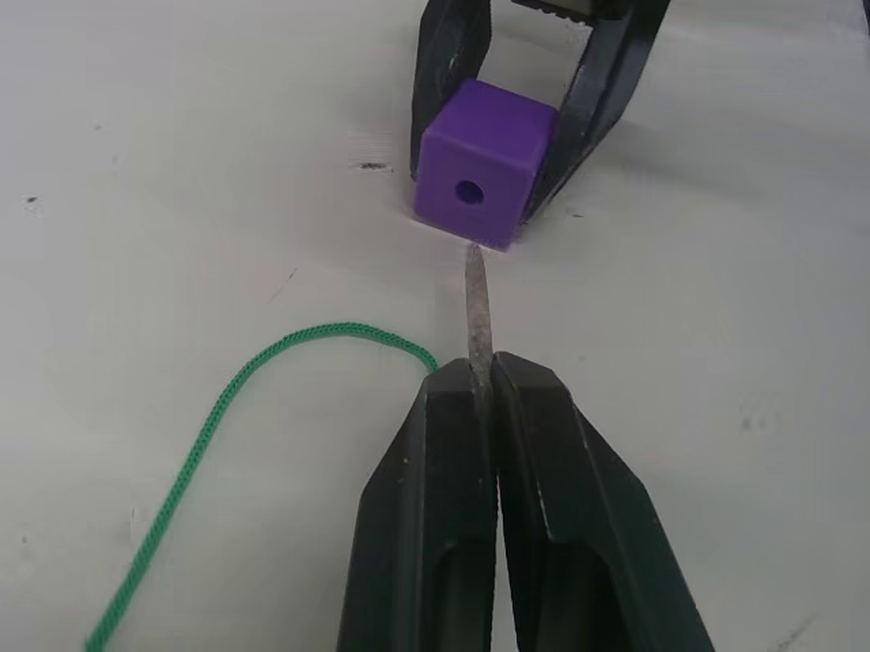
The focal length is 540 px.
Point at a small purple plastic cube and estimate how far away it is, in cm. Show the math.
Location: (485, 162)
Edges: (452, 233), (504, 91)
Span in pixels = sqrt((504 - 452)^2 + (233 - 91)^2) = 151 px
Physical span ≈ 4.3 cm
Depth = focal length * physical span / span in pixels = 540 * 4.3 / 151 = 15.4 cm
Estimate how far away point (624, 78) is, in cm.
14.3
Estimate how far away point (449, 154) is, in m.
0.14
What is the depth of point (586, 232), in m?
0.17
